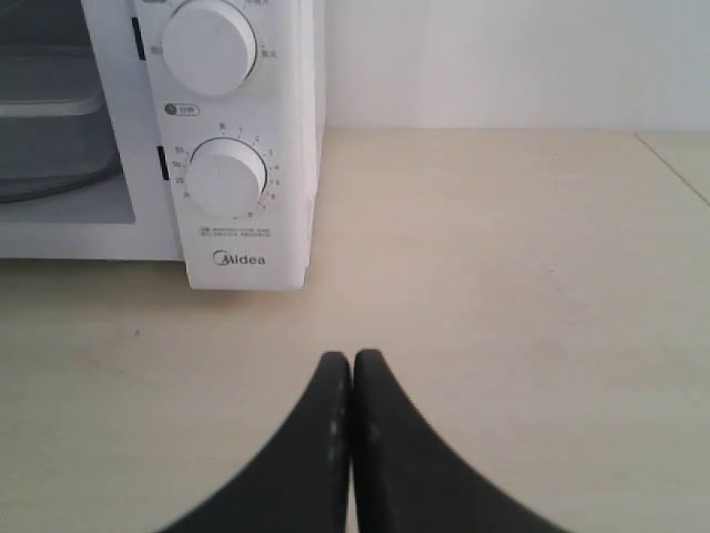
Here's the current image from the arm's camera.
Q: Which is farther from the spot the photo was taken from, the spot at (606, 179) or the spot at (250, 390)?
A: The spot at (606, 179)
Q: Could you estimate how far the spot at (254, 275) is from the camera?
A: 36.9 centimeters
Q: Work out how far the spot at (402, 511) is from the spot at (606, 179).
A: 55.5 centimeters
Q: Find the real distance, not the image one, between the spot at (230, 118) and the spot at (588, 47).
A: 44.8 centimeters
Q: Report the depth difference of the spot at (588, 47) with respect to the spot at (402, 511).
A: 52.6 centimeters
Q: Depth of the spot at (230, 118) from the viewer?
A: 30.7 centimeters
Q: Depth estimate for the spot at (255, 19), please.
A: 27.7 centimeters
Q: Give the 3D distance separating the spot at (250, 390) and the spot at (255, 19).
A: 20.7 centimeters
